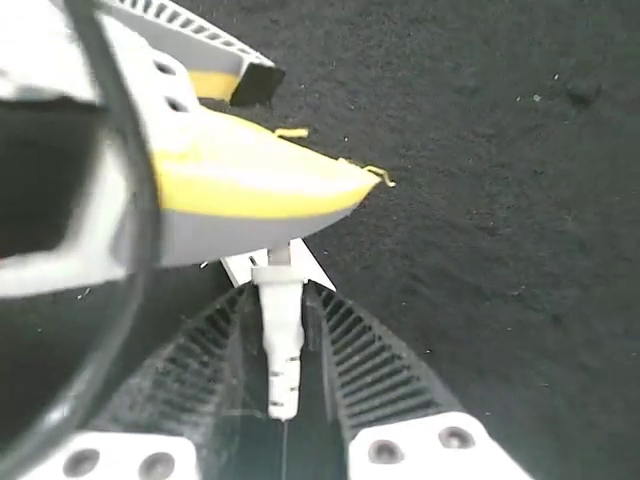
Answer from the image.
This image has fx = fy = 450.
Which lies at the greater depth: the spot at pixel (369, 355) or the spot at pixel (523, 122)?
spot at pixel (523, 122)
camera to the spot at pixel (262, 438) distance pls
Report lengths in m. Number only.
0.154
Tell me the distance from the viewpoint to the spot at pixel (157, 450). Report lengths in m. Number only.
0.072
